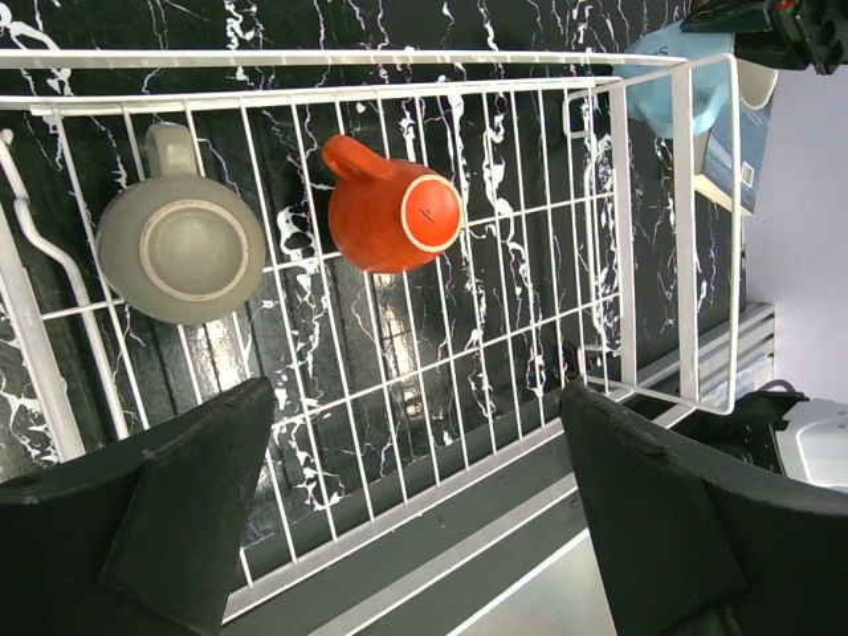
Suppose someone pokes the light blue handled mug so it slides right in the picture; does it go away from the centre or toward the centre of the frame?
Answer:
away from the centre
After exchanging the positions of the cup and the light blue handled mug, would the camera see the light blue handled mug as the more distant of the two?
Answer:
no
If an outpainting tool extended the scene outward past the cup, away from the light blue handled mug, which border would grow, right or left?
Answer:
left
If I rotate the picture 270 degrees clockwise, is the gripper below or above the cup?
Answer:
above
